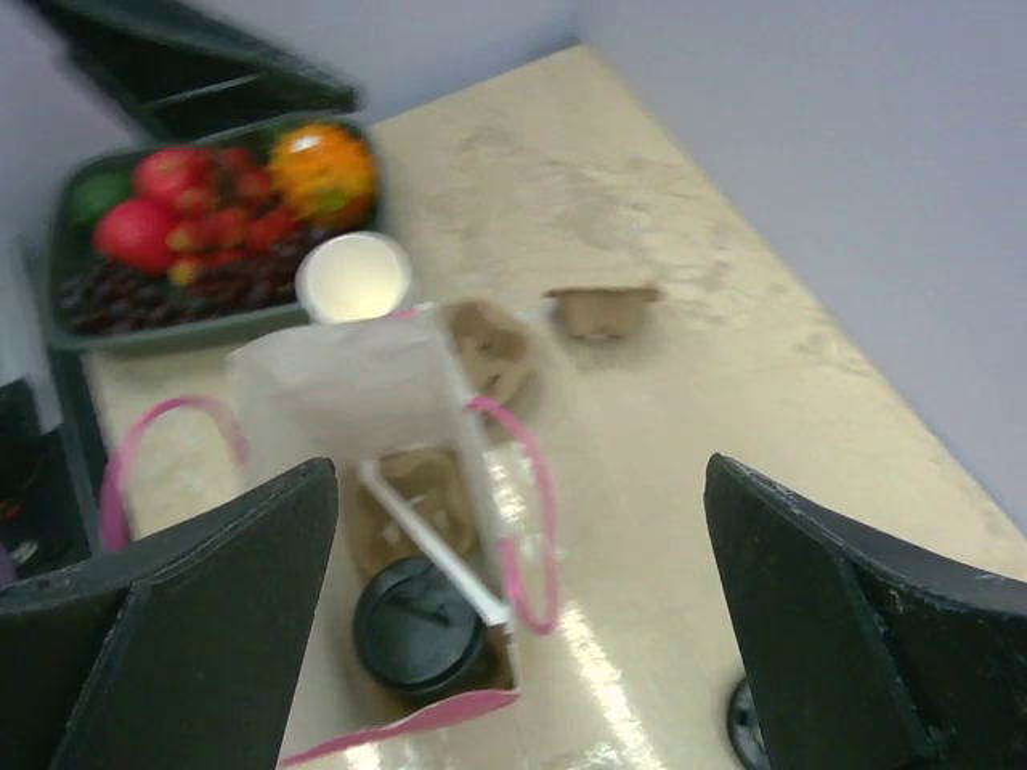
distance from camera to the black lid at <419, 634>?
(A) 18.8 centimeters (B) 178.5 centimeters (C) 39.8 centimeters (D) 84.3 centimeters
(C) 39.8 centimeters

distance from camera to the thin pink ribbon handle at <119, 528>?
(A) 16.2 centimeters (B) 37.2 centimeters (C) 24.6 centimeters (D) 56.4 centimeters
(D) 56.4 centimeters

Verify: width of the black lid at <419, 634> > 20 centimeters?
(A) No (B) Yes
(A) No

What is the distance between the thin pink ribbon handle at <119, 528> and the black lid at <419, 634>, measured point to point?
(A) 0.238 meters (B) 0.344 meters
(B) 0.344 meters

